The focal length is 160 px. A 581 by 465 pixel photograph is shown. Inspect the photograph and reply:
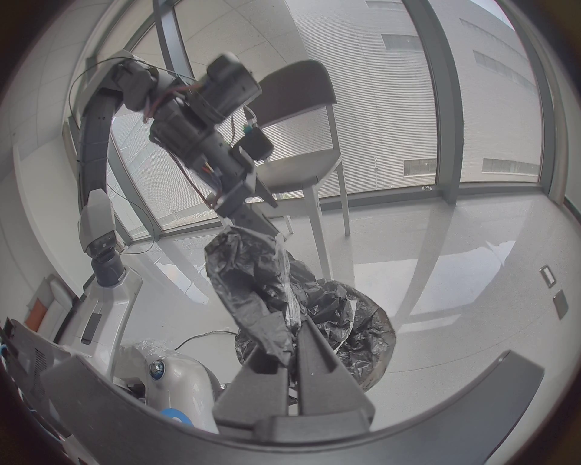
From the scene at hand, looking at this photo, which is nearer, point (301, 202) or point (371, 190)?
point (301, 202)

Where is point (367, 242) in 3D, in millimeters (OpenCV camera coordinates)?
(369, 49, 696)

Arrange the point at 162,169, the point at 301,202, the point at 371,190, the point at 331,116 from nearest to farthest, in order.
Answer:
the point at 301,202 < the point at 331,116 < the point at 371,190 < the point at 162,169

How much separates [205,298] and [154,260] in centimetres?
103.5

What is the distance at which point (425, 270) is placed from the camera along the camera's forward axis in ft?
1.556

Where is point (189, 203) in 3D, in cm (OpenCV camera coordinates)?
(-96.0, -27.7, 133.3)

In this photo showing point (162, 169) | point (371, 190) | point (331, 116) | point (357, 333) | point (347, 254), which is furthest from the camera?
point (162, 169)

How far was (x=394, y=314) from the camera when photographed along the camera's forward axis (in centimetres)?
40.6

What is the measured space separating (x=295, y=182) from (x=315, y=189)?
4.8 centimetres

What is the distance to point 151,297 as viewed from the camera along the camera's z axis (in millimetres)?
801

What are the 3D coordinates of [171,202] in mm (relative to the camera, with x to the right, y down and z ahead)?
(-1215, -310, 1363)

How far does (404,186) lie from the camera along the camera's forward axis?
2.879 feet

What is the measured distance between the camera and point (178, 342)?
0.517m

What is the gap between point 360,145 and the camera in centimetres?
81.2

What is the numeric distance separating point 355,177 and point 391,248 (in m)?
0.530

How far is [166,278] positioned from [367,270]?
1271mm

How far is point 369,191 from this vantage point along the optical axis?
0.958m

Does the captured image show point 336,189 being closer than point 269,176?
No

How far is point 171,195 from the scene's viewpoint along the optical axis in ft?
4.295

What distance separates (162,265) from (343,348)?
1.469 metres

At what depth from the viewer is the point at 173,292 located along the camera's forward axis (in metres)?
0.802

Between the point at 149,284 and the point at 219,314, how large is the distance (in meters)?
0.859
